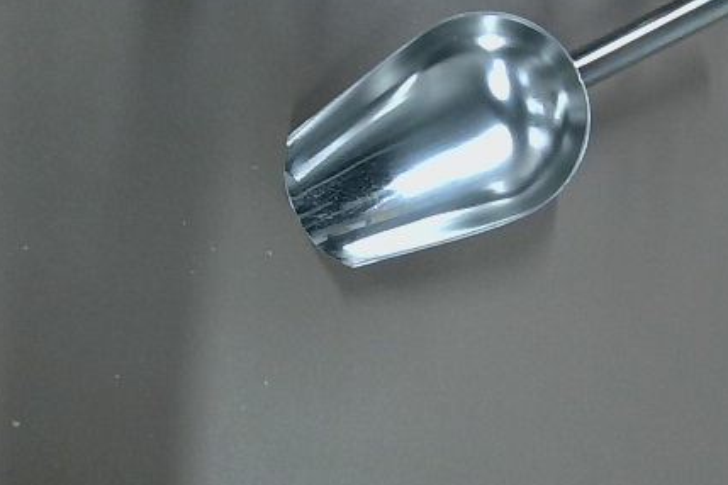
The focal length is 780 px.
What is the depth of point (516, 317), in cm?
40.0
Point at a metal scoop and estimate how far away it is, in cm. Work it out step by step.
Location: (462, 133)
Endpoints: (476, 13), (573, 172)
Apparent size = √((573 − 476)² + (172 − 13)²) = 186 px
True size ≈ 8.8 cm
Distance = focal length × true size / apparent size = 780 × 8.8 / 186 = 36.9 cm
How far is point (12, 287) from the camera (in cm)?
37.5
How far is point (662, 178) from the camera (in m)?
0.411
